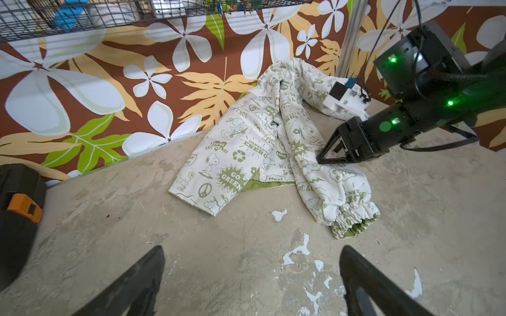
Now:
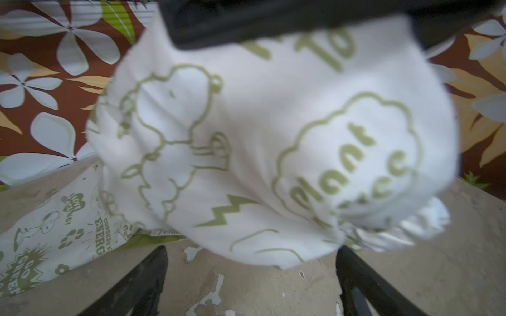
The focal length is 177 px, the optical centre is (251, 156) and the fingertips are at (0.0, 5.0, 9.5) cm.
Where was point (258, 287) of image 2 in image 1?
[339, 247]
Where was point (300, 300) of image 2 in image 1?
[380, 261]
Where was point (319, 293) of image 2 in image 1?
[396, 259]
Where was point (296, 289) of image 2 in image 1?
[374, 253]
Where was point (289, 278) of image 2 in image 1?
[367, 244]
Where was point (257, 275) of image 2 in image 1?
[338, 238]
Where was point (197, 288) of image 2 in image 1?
[288, 241]
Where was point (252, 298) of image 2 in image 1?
[335, 254]
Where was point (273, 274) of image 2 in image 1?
[352, 239]
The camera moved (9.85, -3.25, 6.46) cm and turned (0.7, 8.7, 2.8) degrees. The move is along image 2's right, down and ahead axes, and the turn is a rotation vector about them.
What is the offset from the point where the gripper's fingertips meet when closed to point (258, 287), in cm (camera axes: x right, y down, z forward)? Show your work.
In image 1: (339, 247)
Lens distortion: small
Without the rotation = (339, 247) rotated by (-0.7, -8.7, -2.8) degrees = (312, 240)
Parallax in x = 312 - 258 = 54 px
Pixels from centre = 312 - 251 = 61 px
Depth = (focal length * move right - pixels from centre * move ahead) / parallax = (177 * 9.85 - 61 * 6.46) / 54 = (1743.45 - 394.06) / 54 = 1349.39 / 54 = 25.0 cm
Right of the camera ~ 0.9 cm
Down from the camera ~ 17.4 cm
Offset = (right, down, depth) - fingertips = (0.9, 17.4, 25.0) - (0.0, 5.0, 9.5) = (0.9, 12.4, 15.5) cm
Between the fingers? no
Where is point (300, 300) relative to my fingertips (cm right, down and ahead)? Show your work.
In image 1: (380, 261)
Lens distortion: small
Without the rotation = (380, 261) rotated by (-0.7, -8.7, -2.8) degrees = (348, 249)
Parallax in y = 249 - 300 = -51 px
Pixels from centre = 249 - 156 = 93 px
Depth = (focal length * move down - pixels from centre * move ahead) / parallax = (177 * (-3.25) - 93 * 6.46) / (-51) = (-575.25 - 600.78) / (-51) = -1176.03 / (-51) = 23.1 cm
Right of the camera ~ 6.4 cm
Down from the camera ~ 17.6 cm
Offset = (right, down, depth) - fingertips = (6.4, 17.6, 23.1) - (0.0, 5.0, 9.5) = (6.4, 12.6, 13.6) cm
Between the fingers? no
